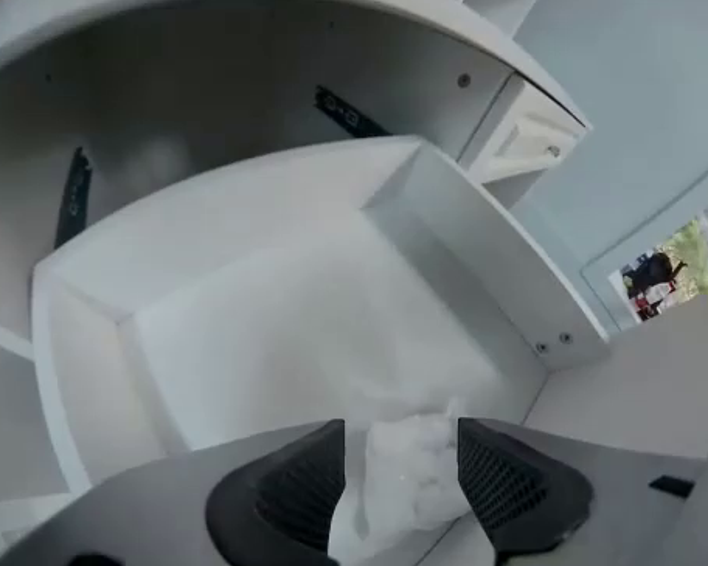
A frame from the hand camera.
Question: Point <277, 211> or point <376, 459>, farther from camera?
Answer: Looks like point <277, 211>.

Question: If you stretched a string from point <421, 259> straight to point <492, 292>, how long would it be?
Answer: Roughly 9.2 centimeters in a straight line.

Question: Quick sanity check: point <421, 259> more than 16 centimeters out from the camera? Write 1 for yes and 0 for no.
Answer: 1

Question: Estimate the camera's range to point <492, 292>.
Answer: The camera is 23.6 centimeters from point <492, 292>.

